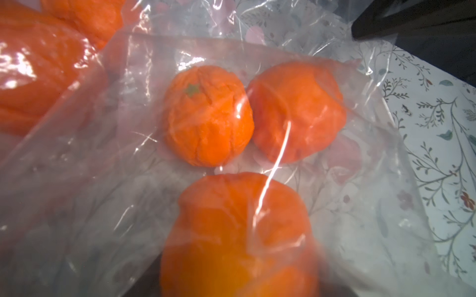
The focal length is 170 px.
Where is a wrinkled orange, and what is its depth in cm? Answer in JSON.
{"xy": [207, 113], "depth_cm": 9.5}
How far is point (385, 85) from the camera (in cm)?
22.6
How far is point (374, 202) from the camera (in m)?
0.15
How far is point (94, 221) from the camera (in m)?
0.11
